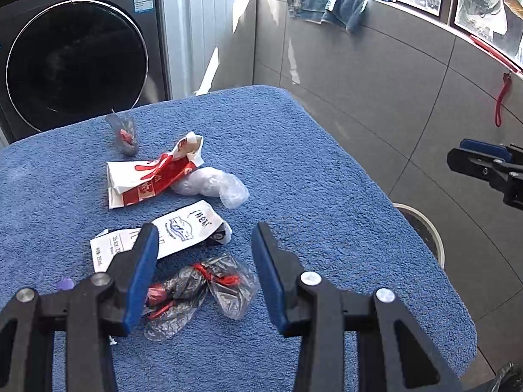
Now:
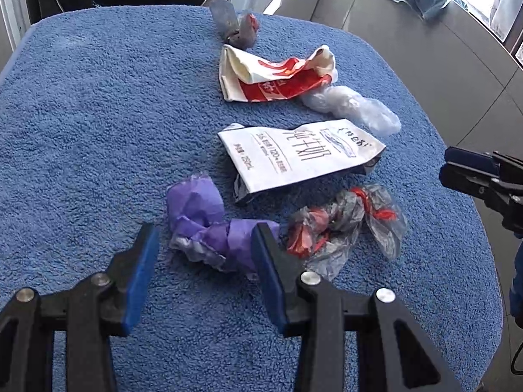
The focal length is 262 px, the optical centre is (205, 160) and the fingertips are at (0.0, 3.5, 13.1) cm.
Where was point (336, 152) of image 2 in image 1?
[170, 239]
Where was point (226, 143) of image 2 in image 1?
[91, 248]
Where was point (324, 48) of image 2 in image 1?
[189, 136]
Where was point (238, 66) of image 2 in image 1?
[111, 180]
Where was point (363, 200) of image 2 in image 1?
[201, 272]
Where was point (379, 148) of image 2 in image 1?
[217, 224]
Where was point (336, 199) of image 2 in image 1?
[175, 275]
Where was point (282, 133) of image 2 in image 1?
[130, 232]
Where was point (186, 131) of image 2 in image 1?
[83, 238]
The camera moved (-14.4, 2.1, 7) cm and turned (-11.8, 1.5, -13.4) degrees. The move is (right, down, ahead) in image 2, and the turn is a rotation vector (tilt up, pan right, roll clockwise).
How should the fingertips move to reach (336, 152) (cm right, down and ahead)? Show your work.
Same point in image 1: (170, 239)
Lens distortion: too large to triangulate
Depth by eye ≈ 17.3 cm
Right of the camera ≈ 9.5 cm
Down from the camera ≈ -0.6 cm
Offset = (right, down, depth) - fingertips = (9.5, -0.6, 17.3) - (0.0, 3.5, 13.1) = (9.5, -4.1, 4.2) cm
Between the fingers? no
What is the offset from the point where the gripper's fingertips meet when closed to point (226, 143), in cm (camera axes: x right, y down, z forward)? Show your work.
Same point in image 1: (91, 248)
Lens distortion: too large to triangulate
Depth by eye ≈ 16.9 cm
Right of the camera = (x - centre x) · depth / focal length = (226 - 205) · 16.9 / 262 = 1.4 cm
Down from the camera = (y - centre y) · depth / focal length = (143 - 160) · 16.9 / 262 = -1.1 cm
Offset = (right, down, depth) - fingertips = (1.4, -1.1, 16.9) - (0.0, 3.5, 13.1) = (1.4, -4.6, 3.8) cm
Between the fingers? no
